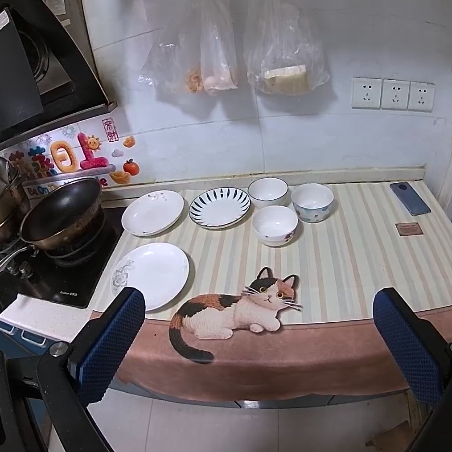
| the leaf-patterned plate @ (217, 208) physical width | 17.5 centimeters |
| the small brown card @ (410, 228) compared to the blue phone @ (403, 190), nearer | The small brown card |
| the leaf-patterned plate @ (217, 208) vs the striped cloth @ (346, 256) closest | The striped cloth |
| estimated depth of the inner white bowl @ (311, 196) | 74.1 centimeters |
